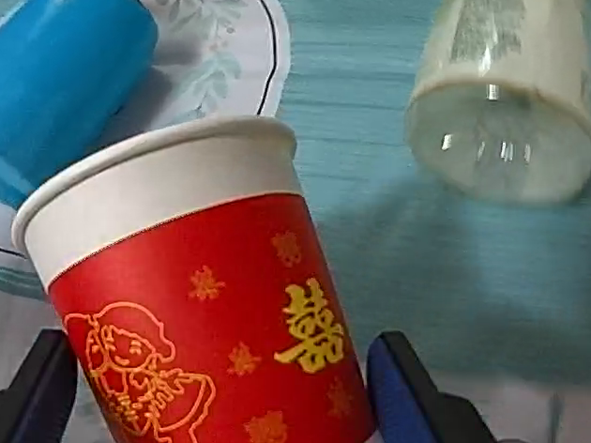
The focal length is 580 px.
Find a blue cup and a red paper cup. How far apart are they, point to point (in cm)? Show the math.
Blue cup: pixel (44, 84), depth ≈ 21.7 cm
Red paper cup: pixel (174, 249), depth ≈ 9.7 cm
Offset in the image plane ≈ 8.1 cm
Depth offset = 21.7 - 9.7 = 12.0 cm
Distance = √(offset in the image plane² + depth offset²) = √(8.1² + 12.0²) = 14.5 cm
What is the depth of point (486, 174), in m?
0.18
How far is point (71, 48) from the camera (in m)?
0.22
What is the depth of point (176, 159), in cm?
9.9
